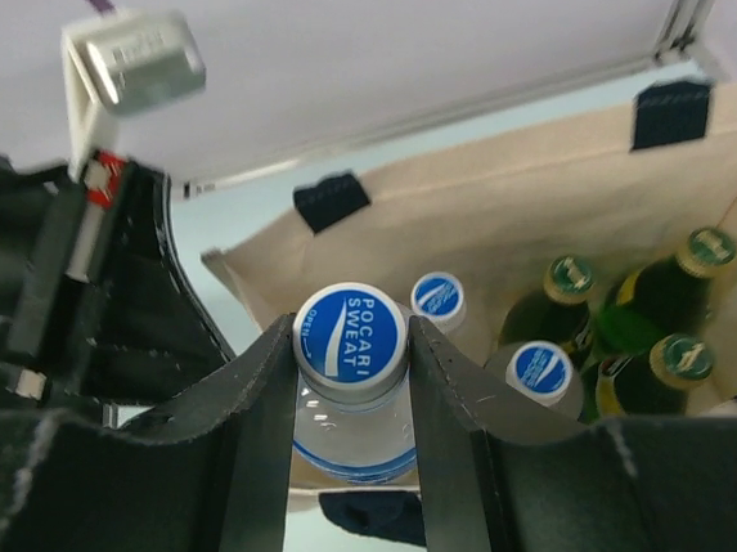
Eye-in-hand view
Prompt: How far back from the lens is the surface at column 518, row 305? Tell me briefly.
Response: Roughly 38 centimeters from the viewpoint.

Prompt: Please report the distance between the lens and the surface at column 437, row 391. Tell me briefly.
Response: 9 centimeters, roughly.

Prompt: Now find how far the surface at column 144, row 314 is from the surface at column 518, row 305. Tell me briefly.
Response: approx 27 centimeters

